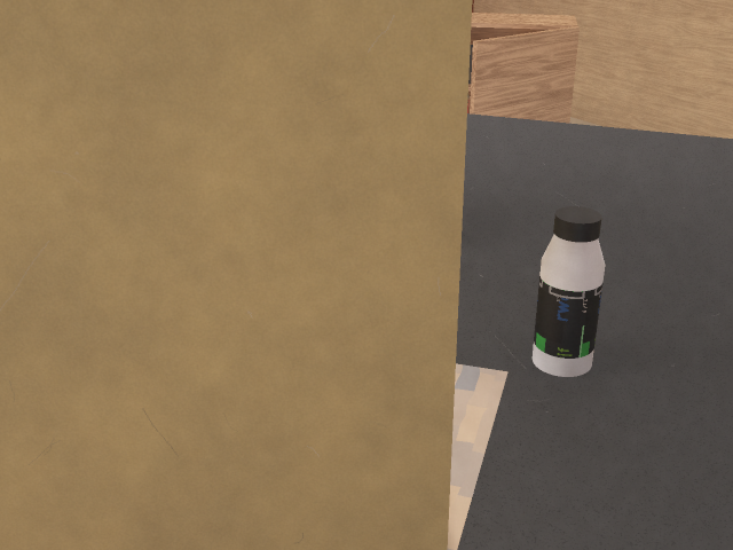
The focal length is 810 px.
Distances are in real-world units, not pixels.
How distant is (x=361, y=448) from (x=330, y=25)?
127 millimetres

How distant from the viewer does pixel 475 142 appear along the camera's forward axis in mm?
1041

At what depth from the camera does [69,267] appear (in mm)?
231

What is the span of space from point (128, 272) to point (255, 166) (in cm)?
4.9

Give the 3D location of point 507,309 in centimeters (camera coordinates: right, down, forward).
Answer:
(11.2, 2.8, 64.3)

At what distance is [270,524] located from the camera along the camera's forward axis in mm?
269

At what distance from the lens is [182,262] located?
22.8 cm

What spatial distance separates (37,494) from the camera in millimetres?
268

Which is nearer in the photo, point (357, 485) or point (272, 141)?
point (272, 141)

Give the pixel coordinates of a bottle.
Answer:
(569,295)

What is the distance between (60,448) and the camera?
26.0cm

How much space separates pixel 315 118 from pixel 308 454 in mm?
107

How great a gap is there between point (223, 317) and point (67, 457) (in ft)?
0.246

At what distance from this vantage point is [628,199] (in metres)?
0.856

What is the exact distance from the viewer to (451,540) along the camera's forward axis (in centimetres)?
42.2

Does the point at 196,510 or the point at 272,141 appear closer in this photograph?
the point at 272,141

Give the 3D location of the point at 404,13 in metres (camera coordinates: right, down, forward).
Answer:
(0.009, -0.063, 0.195)
